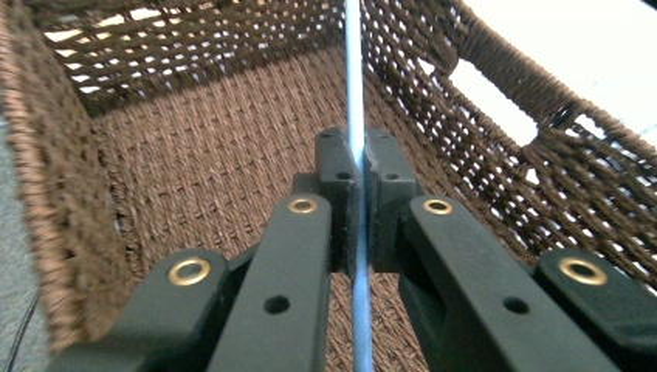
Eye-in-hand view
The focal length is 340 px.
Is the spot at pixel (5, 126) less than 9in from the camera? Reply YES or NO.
YES
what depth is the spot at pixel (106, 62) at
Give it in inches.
9.9in
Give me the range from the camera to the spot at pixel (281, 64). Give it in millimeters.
326mm
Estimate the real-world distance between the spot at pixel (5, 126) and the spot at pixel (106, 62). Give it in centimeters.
16.0cm
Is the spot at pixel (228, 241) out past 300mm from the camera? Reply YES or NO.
NO
